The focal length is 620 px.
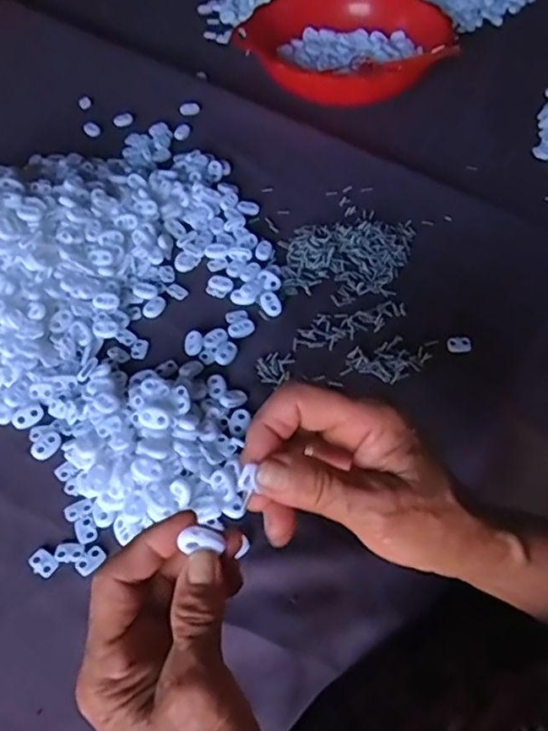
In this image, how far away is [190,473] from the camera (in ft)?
1.399

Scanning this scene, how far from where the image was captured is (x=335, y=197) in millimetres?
627

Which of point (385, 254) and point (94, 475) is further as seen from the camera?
point (385, 254)

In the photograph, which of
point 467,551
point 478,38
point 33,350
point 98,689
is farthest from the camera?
point 478,38

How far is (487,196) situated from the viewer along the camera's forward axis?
618mm

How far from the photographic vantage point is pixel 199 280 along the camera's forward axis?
559 millimetres

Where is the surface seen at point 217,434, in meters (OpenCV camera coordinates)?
(-0.041, 0.050, 0.446)

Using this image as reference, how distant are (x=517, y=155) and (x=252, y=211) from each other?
1.001ft

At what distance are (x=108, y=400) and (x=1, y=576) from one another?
0.443ft

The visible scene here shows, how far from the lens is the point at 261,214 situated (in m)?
0.608

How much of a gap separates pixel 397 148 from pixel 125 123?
0.313 meters

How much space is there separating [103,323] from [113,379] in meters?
0.060

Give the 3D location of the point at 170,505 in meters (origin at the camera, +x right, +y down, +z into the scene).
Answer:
(-0.068, 0.092, 0.410)

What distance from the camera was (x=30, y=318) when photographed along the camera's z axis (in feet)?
1.627

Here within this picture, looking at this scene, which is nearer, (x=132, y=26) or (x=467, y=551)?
(x=467, y=551)

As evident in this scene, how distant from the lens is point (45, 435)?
1.501ft

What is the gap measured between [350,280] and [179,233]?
6.71 inches

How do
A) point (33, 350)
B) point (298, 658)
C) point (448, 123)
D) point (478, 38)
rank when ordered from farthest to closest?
1. point (478, 38)
2. point (448, 123)
3. point (33, 350)
4. point (298, 658)

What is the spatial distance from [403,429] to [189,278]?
33.9cm

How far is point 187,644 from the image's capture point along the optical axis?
244 millimetres

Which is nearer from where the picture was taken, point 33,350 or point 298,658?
point 298,658

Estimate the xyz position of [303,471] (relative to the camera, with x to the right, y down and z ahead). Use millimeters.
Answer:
(12, 44, 261)

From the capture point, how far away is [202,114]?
2.362 ft
